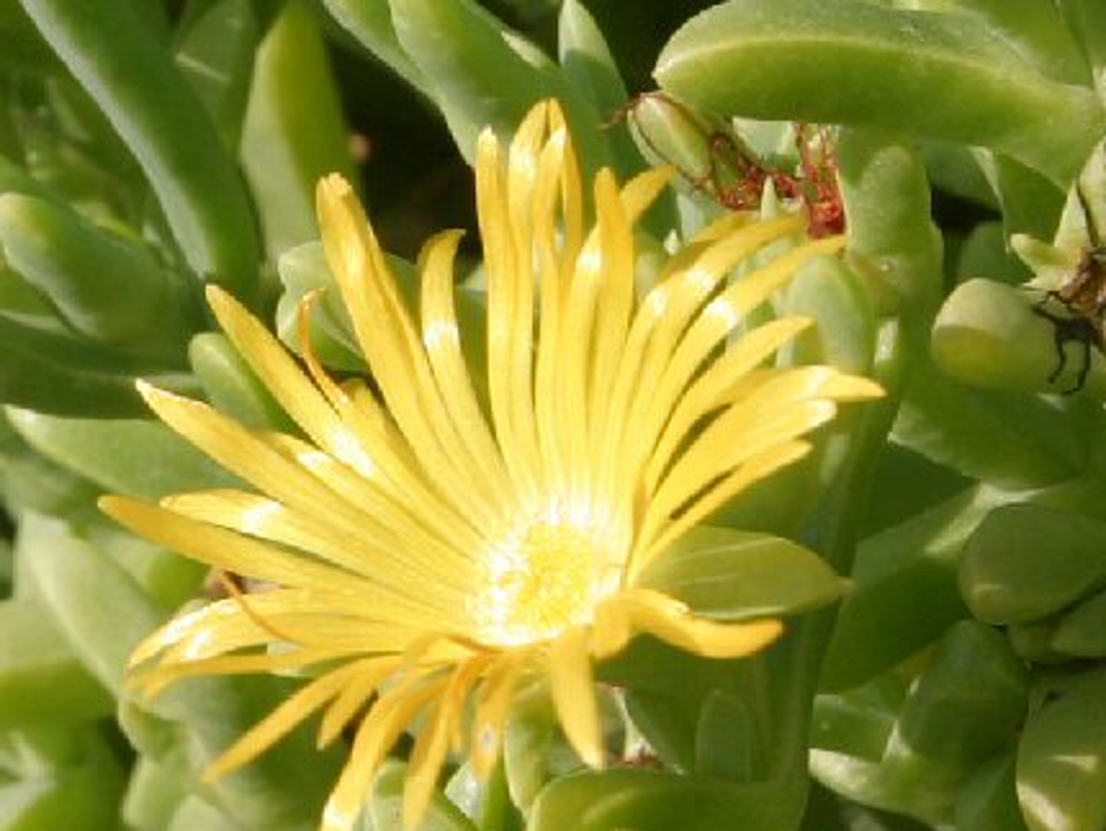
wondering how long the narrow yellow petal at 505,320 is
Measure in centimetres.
roughly 2.1 centimetres

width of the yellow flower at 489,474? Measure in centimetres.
roughly 4.6 centimetres

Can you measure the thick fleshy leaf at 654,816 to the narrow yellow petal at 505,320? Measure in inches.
roughly 1.3 inches

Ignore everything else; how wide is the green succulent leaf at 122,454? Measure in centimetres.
roughly 0.5 centimetres

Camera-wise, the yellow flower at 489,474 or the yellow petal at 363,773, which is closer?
the yellow petal

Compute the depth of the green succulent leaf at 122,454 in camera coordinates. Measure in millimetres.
roughly 255 millimetres

